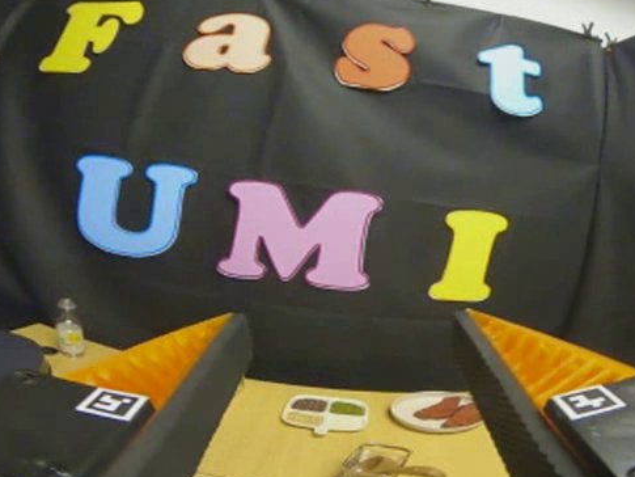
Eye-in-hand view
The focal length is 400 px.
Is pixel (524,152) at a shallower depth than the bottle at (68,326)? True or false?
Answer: false
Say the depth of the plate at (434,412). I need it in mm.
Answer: 765 mm
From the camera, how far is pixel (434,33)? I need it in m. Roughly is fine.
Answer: 0.84 m
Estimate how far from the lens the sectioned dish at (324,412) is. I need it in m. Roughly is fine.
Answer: 0.78 m
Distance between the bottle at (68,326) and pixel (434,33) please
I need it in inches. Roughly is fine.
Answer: 47 in
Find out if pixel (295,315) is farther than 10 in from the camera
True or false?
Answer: true
